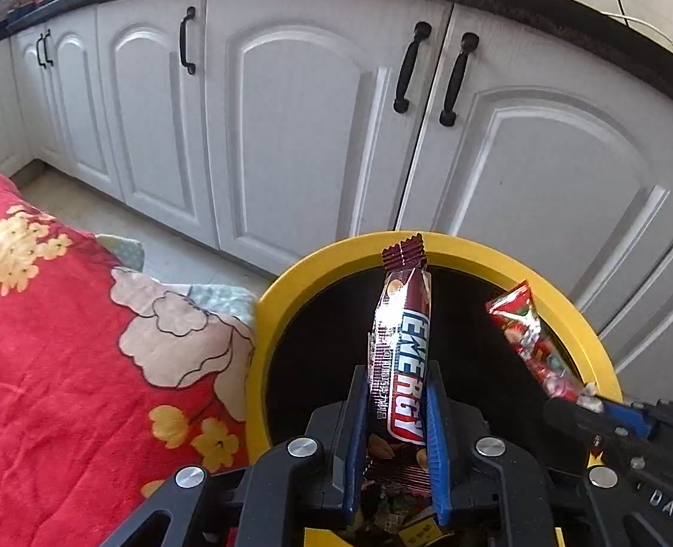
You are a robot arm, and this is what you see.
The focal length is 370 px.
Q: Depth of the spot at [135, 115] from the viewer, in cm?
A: 69.3 cm
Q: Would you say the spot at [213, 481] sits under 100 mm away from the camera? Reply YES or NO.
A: YES
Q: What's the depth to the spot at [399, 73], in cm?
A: 41.1 cm
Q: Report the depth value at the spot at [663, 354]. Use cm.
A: 43.8 cm
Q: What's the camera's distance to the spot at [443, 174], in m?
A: 0.472 m
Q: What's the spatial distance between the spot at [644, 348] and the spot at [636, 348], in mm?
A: 16 mm
